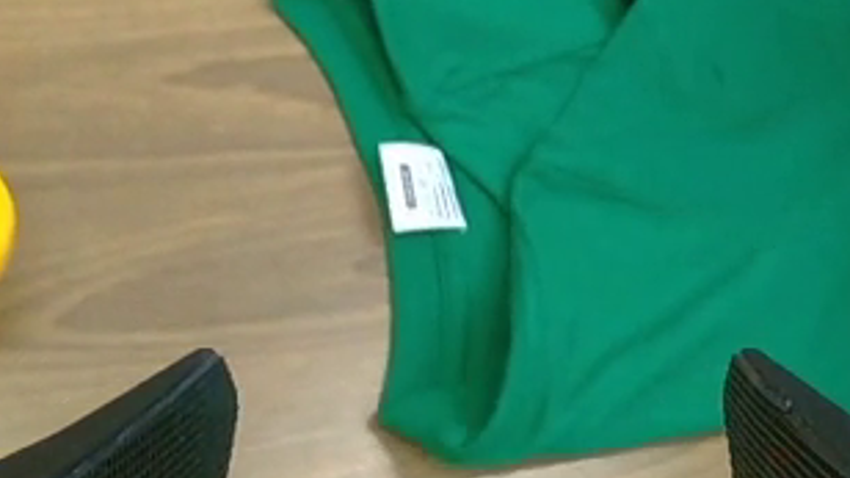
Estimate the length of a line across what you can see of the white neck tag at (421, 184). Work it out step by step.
Real span: about 3.3 cm
Endpoints: (415, 140), (428, 231)
Span in the image = sqrt((428 - 415)^2 + (231 - 140)^2) = 92 px
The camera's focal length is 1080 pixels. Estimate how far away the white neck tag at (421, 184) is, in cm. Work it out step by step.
Distance from the camera = focal length * real span / span in the image = 1080 * 3.3 / 92 = 38.7 cm
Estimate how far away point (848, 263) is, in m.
0.46
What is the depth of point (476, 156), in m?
0.39
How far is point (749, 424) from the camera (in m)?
0.14
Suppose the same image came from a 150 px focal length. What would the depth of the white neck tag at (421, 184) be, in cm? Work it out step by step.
Distance from the camera = focal length * real span / span in the image = 150 * 3.3 / 92 = 5.4 cm
